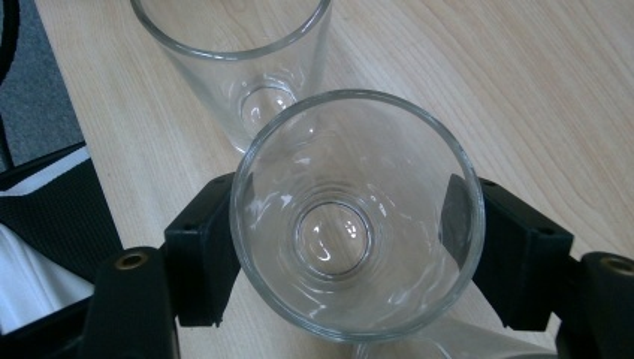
Operator: In this picture, how far from the camera is the point at (603, 311)?
Robot: 5.4 centimeters
Operator: I'm trying to tell which is farther from the camera, the point at (549, 231) or the point at (591, 36).
Robot: the point at (591, 36)
Operator: Quick sanity check: the point at (121, 109) more than 14 centimeters out from the camera?
Robot: yes
Operator: Who's closer to the camera, the point at (136, 187) or the point at (189, 295)?
Robot: the point at (189, 295)
